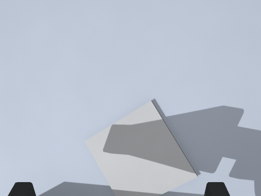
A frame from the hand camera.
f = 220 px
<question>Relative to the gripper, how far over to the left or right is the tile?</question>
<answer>Right: 1.2 centimetres.</answer>
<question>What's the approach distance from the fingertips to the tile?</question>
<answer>2.9 centimetres.</answer>
